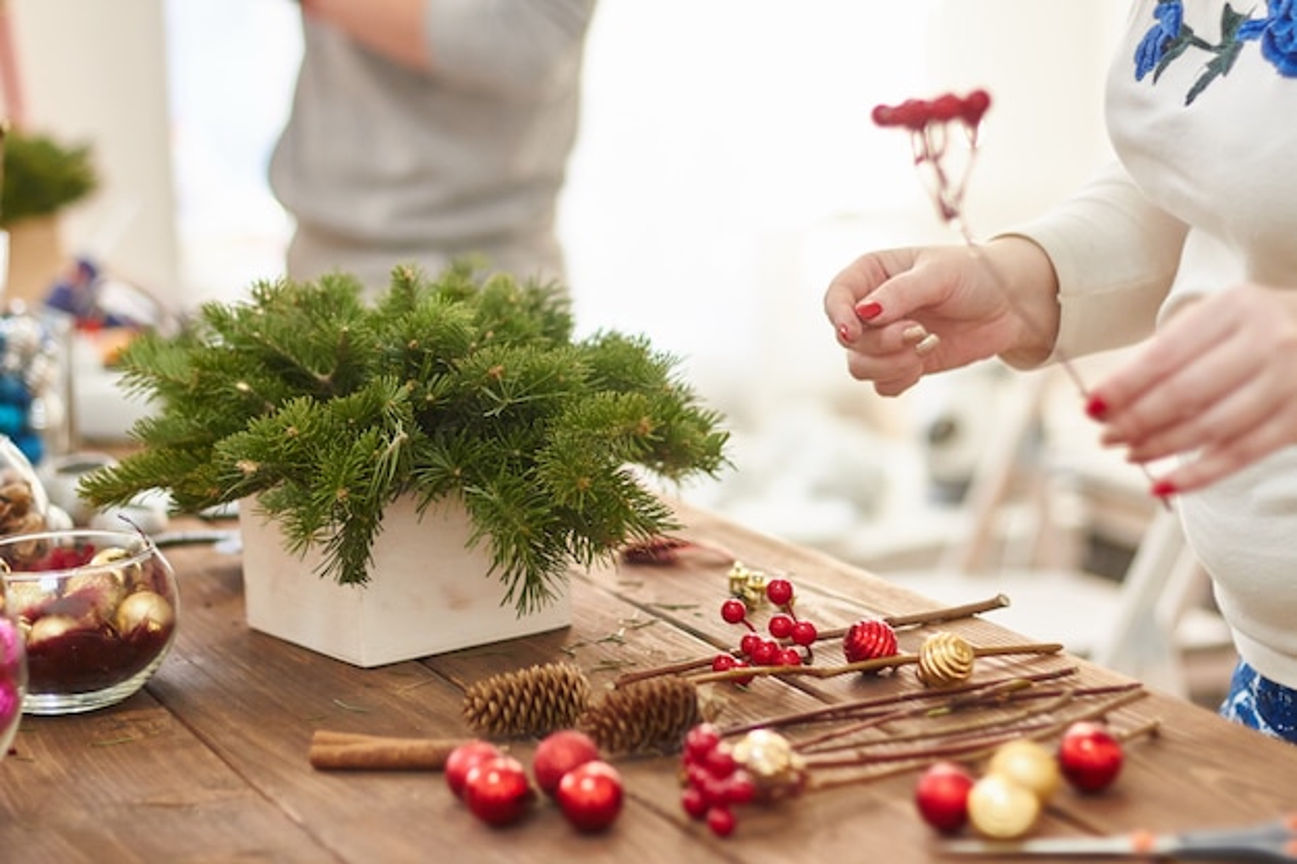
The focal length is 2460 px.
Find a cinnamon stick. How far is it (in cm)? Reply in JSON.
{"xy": [378, 753], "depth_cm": 114.0}
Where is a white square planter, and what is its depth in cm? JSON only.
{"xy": [392, 599], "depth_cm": 129.6}
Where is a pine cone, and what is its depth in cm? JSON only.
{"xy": [527, 701], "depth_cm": 117.2}
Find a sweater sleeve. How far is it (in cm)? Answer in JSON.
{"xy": [1107, 262], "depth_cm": 141.1}
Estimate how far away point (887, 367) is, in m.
1.334
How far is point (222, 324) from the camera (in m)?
1.343
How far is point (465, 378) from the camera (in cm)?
127.5
